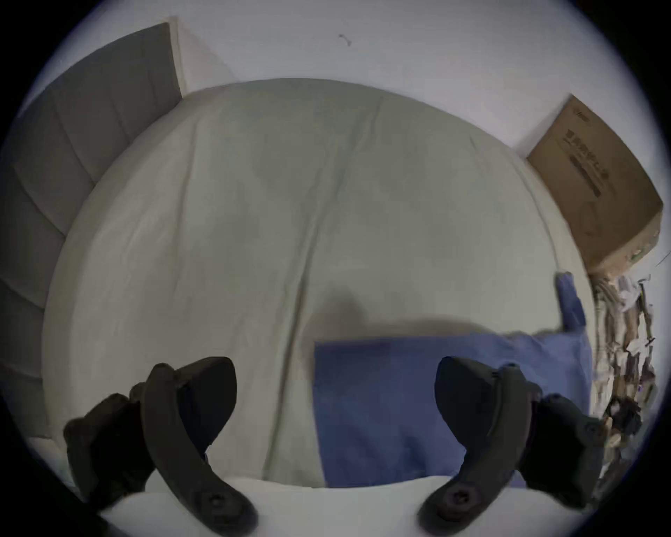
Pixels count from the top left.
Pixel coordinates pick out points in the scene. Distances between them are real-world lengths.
**What's the length of the vector from pixel [404, 364] to pixel [486, 157]? Round it.**
21 in

**Is pixel [486, 157] located more distant from the camera compared to pixel [269, 209]? Answer yes or no.**
yes

**Which is the far one, pixel [330, 290] or pixel [288, 124]?**
pixel [288, 124]

**Need the closer of pixel [368, 357] and pixel [256, 232] to the camera.**
pixel [368, 357]

